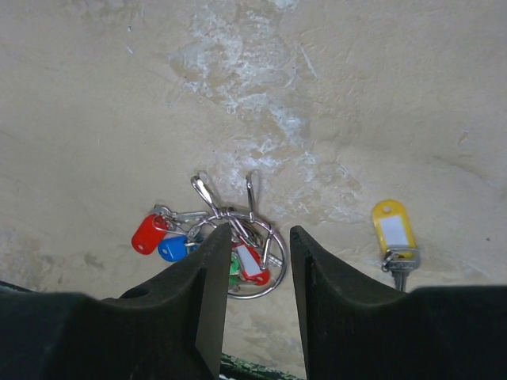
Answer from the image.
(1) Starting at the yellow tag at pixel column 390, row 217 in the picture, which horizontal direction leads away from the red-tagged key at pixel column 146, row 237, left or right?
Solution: right
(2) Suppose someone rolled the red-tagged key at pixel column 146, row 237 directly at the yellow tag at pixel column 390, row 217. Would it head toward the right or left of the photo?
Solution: right
